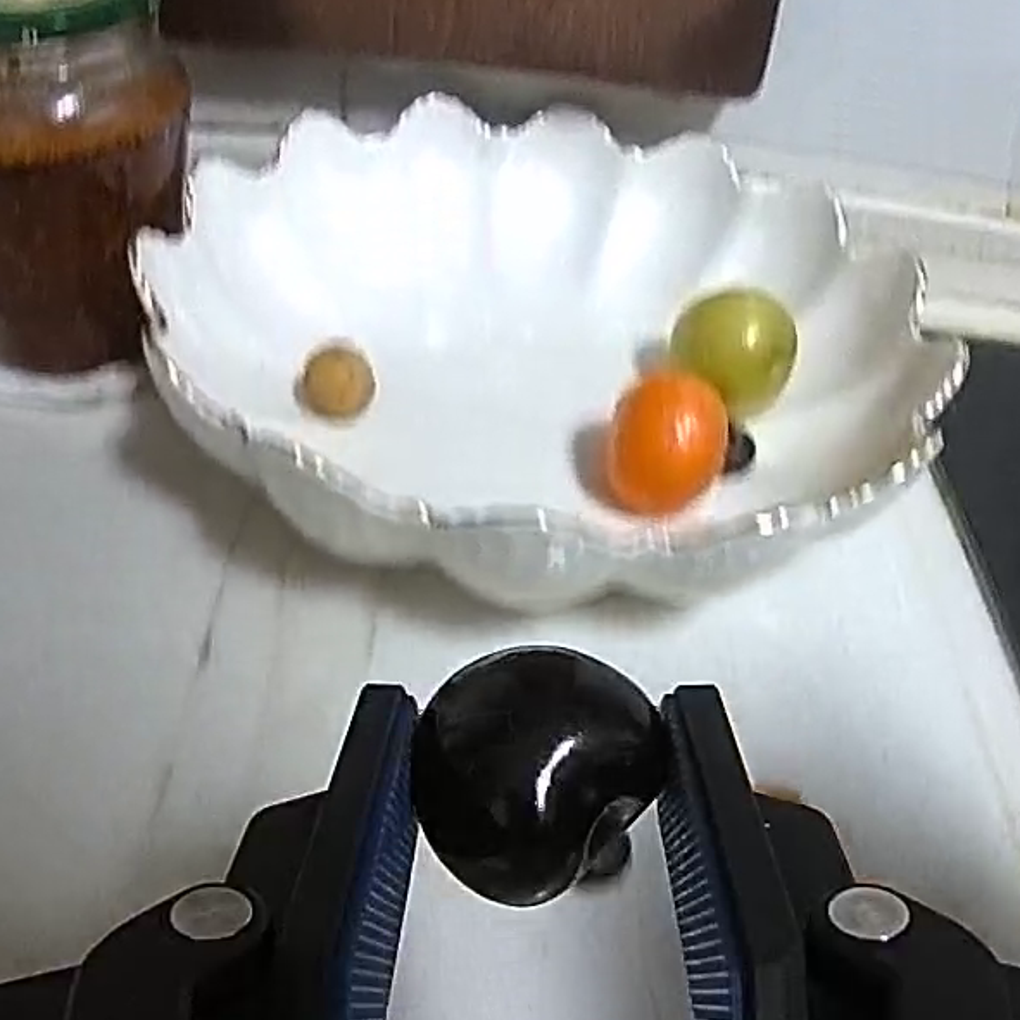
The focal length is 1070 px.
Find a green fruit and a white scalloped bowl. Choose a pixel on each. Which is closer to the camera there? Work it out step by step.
Green fruit: pixel (736, 342), depth ~ 37.6 cm
White scalloped bowl: pixel (506, 273), depth ~ 46.3 cm
Compare the depths: 37.6 < 46.3
Closer: green fruit
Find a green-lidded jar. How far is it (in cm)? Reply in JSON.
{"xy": [64, 109], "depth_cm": 32.5}
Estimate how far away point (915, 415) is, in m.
0.331
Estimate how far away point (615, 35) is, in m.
0.429
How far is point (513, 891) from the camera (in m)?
0.109
